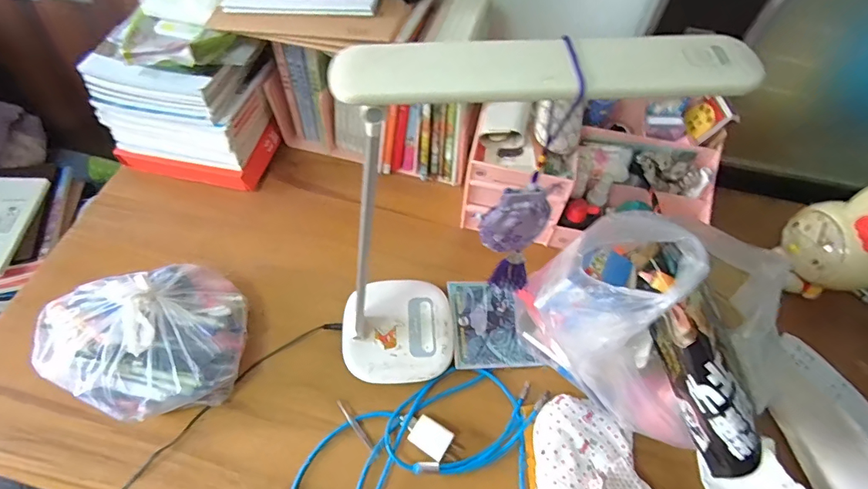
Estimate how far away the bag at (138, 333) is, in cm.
56.6
